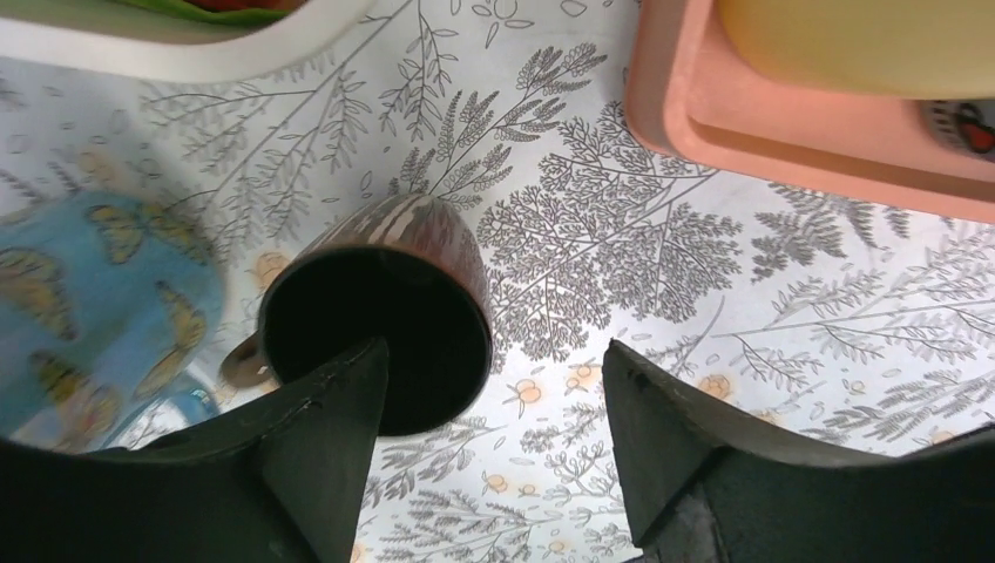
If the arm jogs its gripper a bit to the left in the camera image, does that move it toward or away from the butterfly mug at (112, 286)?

toward

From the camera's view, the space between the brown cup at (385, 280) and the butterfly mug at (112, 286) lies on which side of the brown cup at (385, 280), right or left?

left

